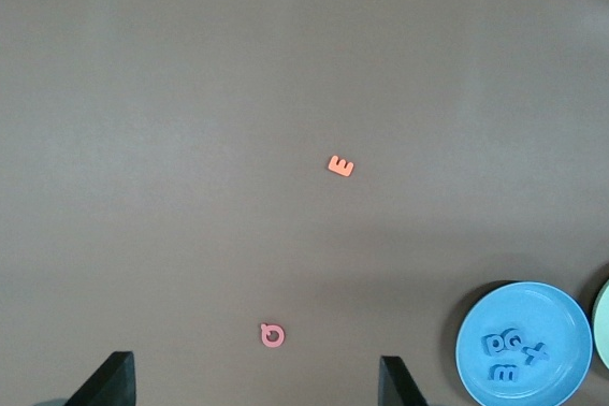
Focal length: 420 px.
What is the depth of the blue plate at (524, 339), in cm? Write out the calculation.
Real span ≈ 19.3 cm
Opposite edges: (457, 349), (592, 349)
Span in pixels = 592 - 457 = 135 px
Distance = focal length · real span / span in pixels = 420 · 19.3 / 135 = 60.0 cm
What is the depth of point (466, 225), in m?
0.60
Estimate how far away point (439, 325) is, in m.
0.61
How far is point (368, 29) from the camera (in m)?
0.57
